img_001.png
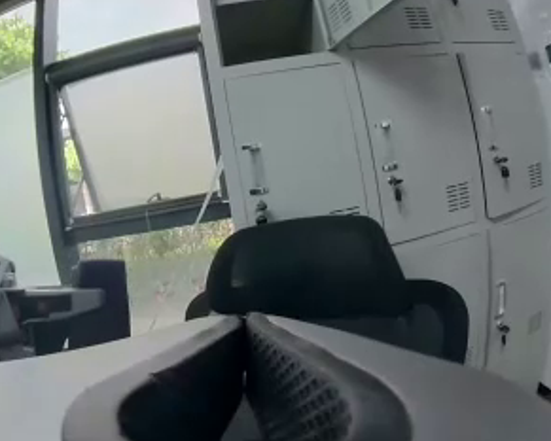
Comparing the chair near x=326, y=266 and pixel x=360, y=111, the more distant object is pixel x=360, y=111.
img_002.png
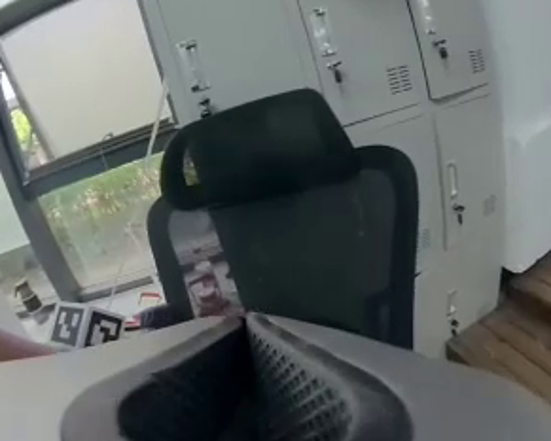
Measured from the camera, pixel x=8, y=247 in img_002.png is 117.4 centimeters away.
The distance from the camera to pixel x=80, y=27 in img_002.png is 98.0 centimeters.
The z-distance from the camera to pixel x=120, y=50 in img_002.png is 108.0 centimeters.
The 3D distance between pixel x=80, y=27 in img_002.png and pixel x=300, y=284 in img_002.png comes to 147.1 centimeters.
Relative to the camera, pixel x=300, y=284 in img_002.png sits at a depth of 54.2 centimeters.
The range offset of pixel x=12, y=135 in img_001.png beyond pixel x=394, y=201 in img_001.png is 52.5 centimeters.
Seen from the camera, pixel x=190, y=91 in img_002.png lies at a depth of 53.1 centimeters.
